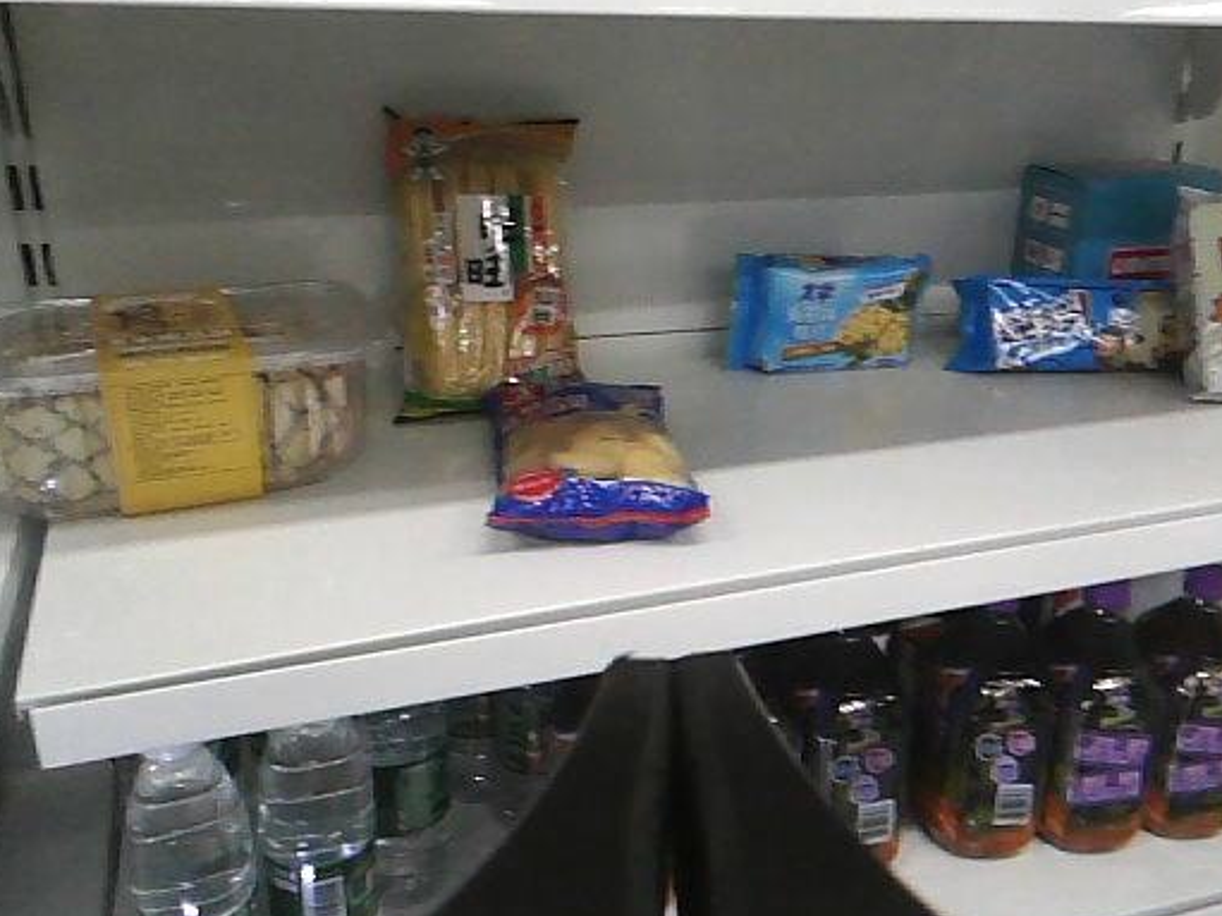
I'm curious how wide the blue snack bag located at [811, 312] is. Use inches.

Looks like 3.4 inches.

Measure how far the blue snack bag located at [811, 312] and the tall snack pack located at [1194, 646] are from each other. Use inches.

14.1 inches or so.

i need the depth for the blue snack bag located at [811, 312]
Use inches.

I'd estimate 34.3 inches.

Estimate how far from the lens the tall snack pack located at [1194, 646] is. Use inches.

It's roughly 32.8 inches from the lens.

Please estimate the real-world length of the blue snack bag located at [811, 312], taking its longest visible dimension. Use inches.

5.5 inches.

